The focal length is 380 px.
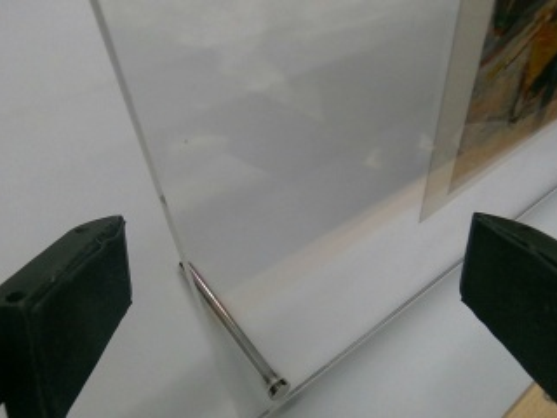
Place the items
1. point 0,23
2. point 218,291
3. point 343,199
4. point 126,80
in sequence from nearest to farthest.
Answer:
1. point 218,291
2. point 343,199
3. point 126,80
4. point 0,23

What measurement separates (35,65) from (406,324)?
29.2cm

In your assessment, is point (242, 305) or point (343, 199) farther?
point (343, 199)

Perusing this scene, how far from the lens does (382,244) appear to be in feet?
0.59

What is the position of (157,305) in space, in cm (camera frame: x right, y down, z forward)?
(-4.9, 3.9, 15.1)

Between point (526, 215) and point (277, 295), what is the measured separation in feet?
0.45

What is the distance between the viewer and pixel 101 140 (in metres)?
0.21

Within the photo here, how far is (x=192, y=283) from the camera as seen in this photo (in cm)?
15.9

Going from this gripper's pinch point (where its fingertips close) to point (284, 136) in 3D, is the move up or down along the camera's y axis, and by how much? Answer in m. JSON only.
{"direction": "up", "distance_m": 0.050}

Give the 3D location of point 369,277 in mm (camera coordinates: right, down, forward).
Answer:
(39, 30, 167)

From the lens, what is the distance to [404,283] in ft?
0.55

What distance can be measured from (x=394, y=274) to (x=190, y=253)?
0.297 feet

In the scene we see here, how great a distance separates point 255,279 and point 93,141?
0.424 feet

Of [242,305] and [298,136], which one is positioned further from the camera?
[298,136]

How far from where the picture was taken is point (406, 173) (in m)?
0.21

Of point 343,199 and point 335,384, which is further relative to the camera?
point 343,199

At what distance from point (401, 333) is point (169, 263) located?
0.10 meters

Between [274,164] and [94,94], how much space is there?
0.13m

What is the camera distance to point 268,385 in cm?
13.1

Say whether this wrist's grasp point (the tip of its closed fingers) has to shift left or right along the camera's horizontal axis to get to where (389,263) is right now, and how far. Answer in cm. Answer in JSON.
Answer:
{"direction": "right", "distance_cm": 4.6}

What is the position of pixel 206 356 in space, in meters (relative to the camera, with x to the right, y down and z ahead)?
(-0.027, 0.055, 0.139)

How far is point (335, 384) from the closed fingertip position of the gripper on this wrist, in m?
0.06

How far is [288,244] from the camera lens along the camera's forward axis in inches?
6.92

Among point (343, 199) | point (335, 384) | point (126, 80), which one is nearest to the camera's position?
point (335, 384)

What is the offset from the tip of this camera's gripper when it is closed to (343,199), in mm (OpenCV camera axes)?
(30, -12, 83)

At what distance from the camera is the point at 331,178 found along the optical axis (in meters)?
0.20

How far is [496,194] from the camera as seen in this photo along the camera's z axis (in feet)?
0.68
